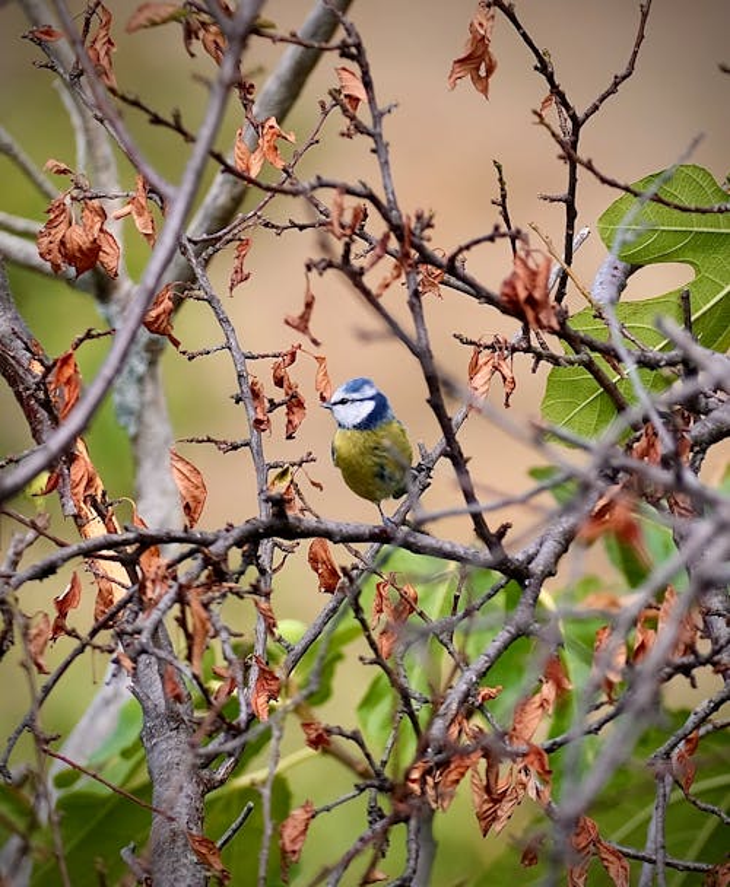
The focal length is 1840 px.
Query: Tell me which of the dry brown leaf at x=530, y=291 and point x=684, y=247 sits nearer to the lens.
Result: dry brown leaf at x=530, y=291
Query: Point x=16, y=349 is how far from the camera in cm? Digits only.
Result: 137
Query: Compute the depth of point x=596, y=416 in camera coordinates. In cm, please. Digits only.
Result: 145
